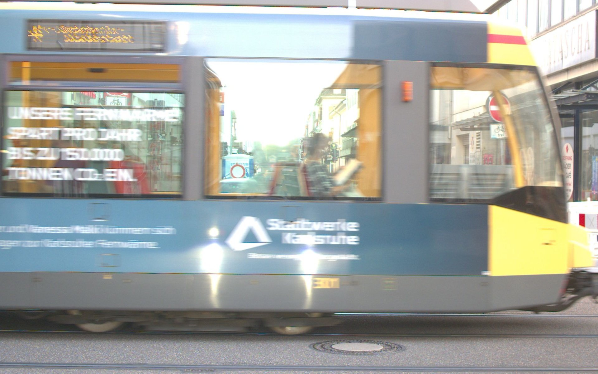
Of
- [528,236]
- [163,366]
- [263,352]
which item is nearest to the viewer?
[163,366]

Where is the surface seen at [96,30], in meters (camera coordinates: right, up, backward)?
(-1.79, 1.35, -9.50)

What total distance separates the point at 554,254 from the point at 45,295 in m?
4.61

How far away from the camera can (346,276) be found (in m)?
9.44

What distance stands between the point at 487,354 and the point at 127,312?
3.24 metres

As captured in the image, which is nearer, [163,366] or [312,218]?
[163,366]

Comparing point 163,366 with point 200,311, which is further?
point 200,311

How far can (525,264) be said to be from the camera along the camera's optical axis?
970cm

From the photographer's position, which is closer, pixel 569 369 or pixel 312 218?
pixel 569 369

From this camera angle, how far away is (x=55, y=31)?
9.43m

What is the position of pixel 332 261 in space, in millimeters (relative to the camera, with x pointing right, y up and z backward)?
(316, -693, -9497)

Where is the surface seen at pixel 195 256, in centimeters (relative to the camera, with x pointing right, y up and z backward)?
(-90, -64, -946)

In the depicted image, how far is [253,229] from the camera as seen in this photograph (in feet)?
31.0

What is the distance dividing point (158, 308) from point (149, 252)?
50cm

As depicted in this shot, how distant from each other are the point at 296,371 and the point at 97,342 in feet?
6.69

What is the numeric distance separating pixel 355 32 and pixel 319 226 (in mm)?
1744

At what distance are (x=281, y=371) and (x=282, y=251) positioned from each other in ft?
4.52

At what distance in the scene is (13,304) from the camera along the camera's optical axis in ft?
30.8

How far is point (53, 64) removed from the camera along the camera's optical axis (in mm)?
9441

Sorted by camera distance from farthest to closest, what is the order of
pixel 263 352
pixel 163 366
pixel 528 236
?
pixel 528 236, pixel 263 352, pixel 163 366

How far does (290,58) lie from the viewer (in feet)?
31.1

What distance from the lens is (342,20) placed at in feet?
31.1

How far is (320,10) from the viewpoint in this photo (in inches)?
383
